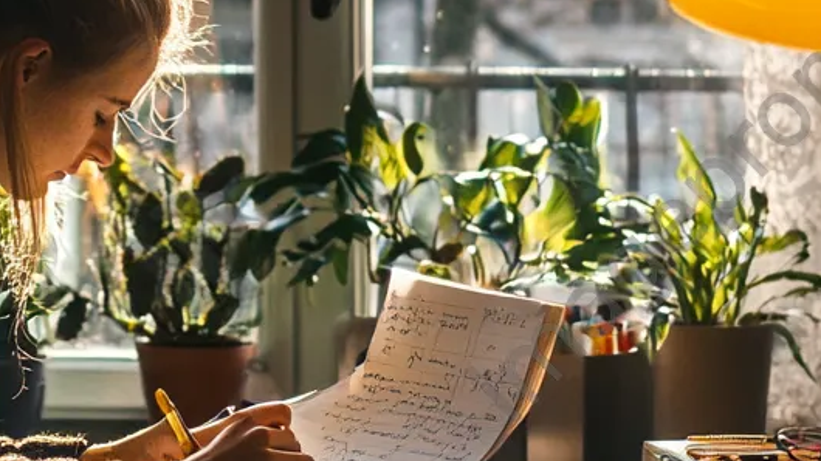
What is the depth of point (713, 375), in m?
2.086
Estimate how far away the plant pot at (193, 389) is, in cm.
228.1
